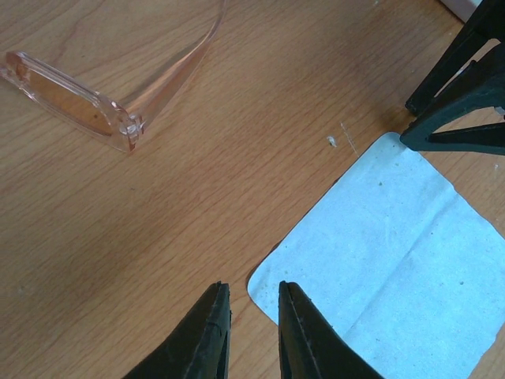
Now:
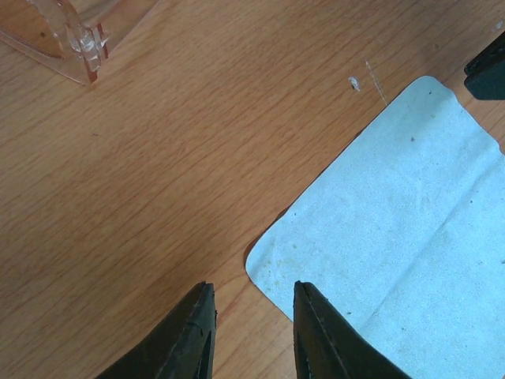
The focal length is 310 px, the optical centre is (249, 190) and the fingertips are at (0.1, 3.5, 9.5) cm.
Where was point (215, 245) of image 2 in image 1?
[224, 272]
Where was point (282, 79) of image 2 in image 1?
[274, 140]
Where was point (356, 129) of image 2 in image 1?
[334, 178]
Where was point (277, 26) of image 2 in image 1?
[269, 99]
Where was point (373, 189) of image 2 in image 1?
[349, 225]
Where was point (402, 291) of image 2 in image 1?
[375, 308]
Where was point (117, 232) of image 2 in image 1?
[149, 263]
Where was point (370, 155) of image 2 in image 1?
[346, 198]
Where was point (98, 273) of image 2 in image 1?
[135, 295]
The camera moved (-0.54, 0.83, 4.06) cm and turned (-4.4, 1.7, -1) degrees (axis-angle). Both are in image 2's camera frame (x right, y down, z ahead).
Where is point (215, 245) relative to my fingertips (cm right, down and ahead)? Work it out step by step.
Match in image 1: (224, 272)
Lens distortion: small
Corrected for the turn = (224, 272) rotated by (4.4, -1.7, 1) degrees = (214, 247)
Disparity in y = 247 - 245 = 2 px, too small to triangulate
Depth ~ 13.2 cm
Right of the camera = (x - centre x) * depth / focal length = (215 - 249) * 13.2 / 310 = -1.4 cm
Down from the camera = (y - centre y) * depth / focal length = (245 - 190) * 13.2 / 310 = 2.3 cm
Offset = (right, down, depth) - fingertips = (-1.4, 2.3, 13.2) - (0.1, 3.5, 9.5) = (-1.5, -1.2, 3.7) cm
If I closed now, would that point be between the fingertips? no
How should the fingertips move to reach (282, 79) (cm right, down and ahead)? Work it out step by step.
Match in image 1: (274, 140)
Lens distortion: small
Corrected for the turn = (274, 140) rotated by (4.4, -1.7, 1) degrees = (266, 116)
Disparity in y = 116 - 79 = 37 px
Pixels from centre = 116 - 190 = -74 px
Depth = (focal length * move down - pixels from centre * move ahead) / disparity = (310 * 0.83 - (-74) * 4.06) / 37 = (257.3 - (-300.44)) / 37 = 557.74 / 37 = 15.1 cm
Right of the camera = (x - centre x) * depth / focal length = (282 - 249) * 15.1 / 310 = 1.6 cm
Down from the camera = (y - centre y) * depth / focal length = (79 - 190) * 15.1 / 310 = -5.4 cm
Offset = (right, down, depth) - fingertips = (1.6, -5.4, 15.1) - (0.1, 3.5, 9.5) = (1.5, -8.9, 5.6) cm
If I closed now, would that point be between the fingertips? no
